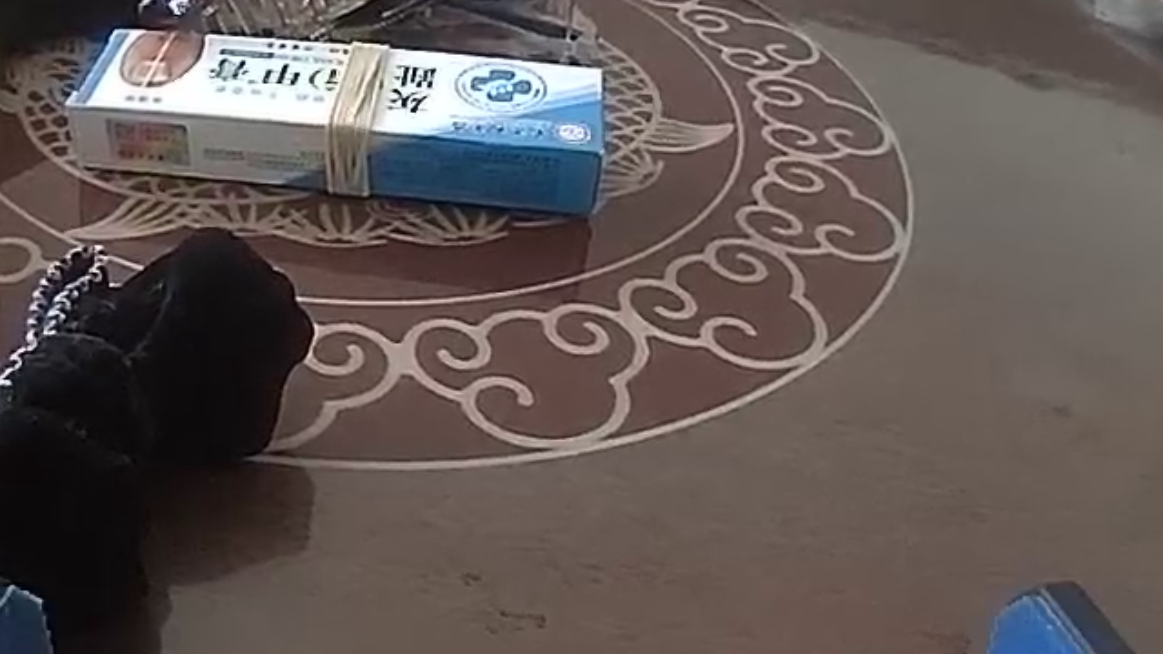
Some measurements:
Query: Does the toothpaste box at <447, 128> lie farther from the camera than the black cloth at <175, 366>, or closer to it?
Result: farther
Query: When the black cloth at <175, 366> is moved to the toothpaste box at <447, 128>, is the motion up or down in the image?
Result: up
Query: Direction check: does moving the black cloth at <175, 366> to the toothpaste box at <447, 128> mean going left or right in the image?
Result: right
